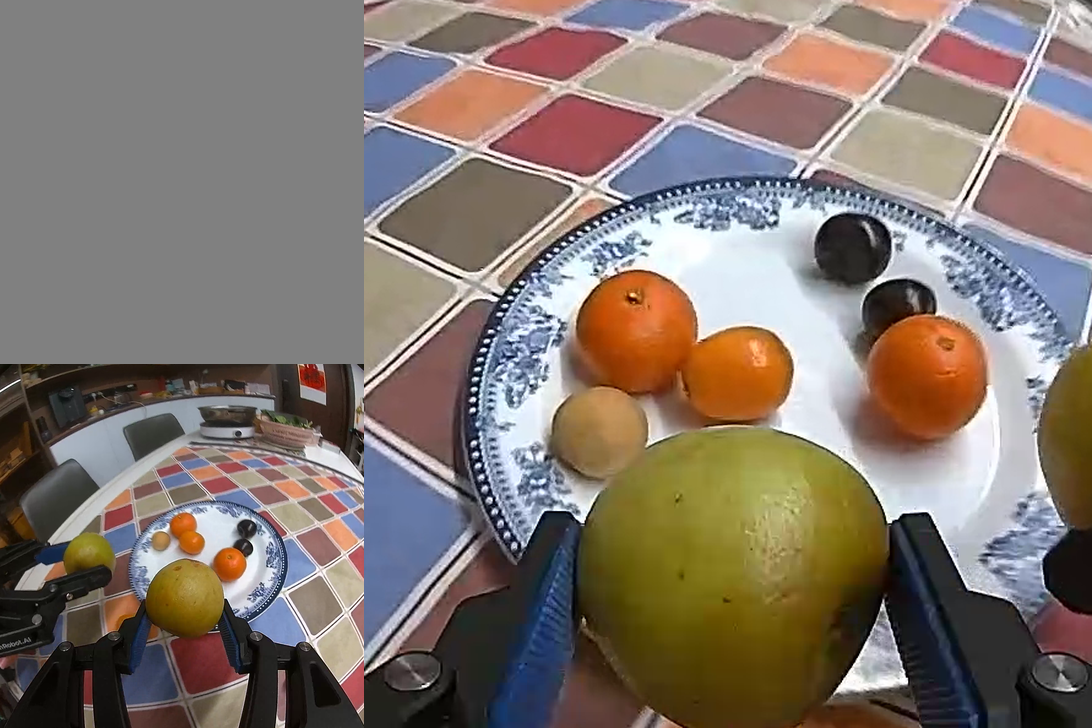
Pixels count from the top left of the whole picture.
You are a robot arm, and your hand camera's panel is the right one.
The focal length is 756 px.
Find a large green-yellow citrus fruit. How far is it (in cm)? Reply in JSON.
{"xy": [734, 594], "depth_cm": 9.5}
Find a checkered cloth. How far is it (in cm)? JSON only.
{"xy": [523, 145], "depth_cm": 36.2}
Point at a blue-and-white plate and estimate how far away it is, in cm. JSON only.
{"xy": [744, 255], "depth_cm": 30.3}
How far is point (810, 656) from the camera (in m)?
0.10
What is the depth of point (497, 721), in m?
0.07
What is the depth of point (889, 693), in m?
0.18
